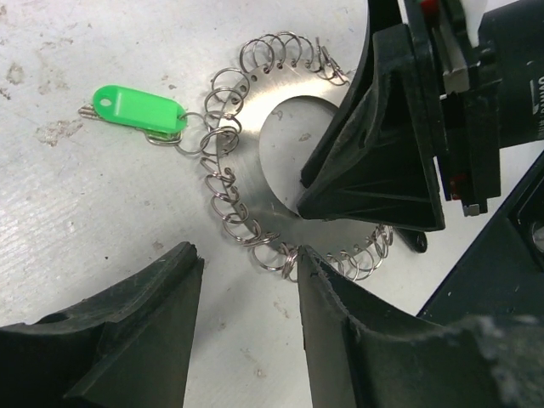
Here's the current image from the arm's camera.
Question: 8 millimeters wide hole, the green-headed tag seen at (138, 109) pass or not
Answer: No.

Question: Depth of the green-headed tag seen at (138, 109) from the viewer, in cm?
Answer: Approx. 19 centimeters.

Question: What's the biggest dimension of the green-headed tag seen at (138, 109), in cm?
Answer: Approx. 5 centimeters.

